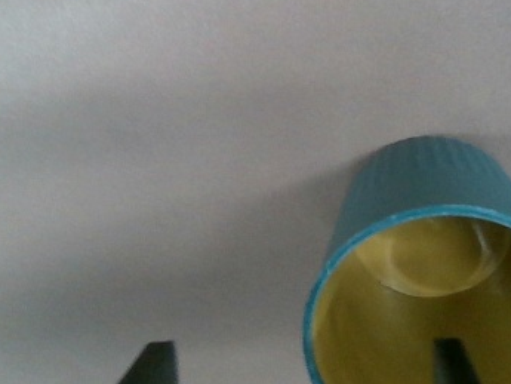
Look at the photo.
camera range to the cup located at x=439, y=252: 24.1cm
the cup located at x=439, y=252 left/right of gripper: right
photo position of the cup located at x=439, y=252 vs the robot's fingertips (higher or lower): higher
